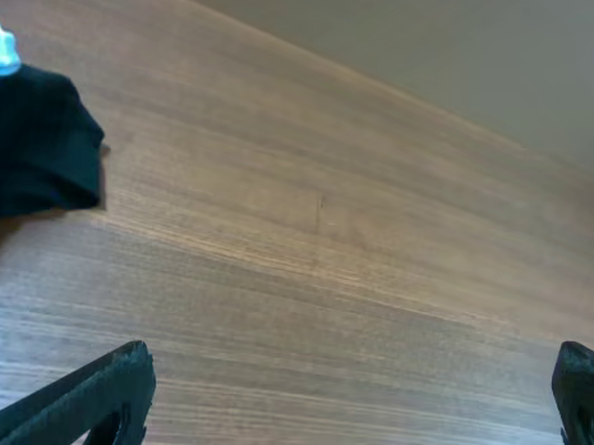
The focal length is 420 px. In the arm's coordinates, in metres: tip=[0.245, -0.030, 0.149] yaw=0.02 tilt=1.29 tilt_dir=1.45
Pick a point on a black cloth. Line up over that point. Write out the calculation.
Black cloth: at (26, 136)
Going straight down, the gripper lands: below the picture
Gap right in the picture: about -0.159 m
Gap up in the picture: about 0.160 m
Picture right, in the arm's axes = (cos(yaw), sin(yaw)) = (cos(0.02), sin(0.02)) = (1.000, 0.020)
Picture up, in the arm's axes = (-sin(yaw), cos(yaw)) = (-0.020, 1.000)
Move = gap right * picture right + gap up * picture up = -0.159 * (1.000, 0.020) + 0.160 * (-0.020, 1.000) = (-0.162, 0.157) m
Goal = tip + move = (0.245, -0.030) + (-0.162, 0.157) = (0.083, 0.127) m
Length of the move = sqrt((-0.162)^2 + 0.157^2) = 0.226 m
Already lined up (within 0.02 m)? 0.226 >= 0.02, so no
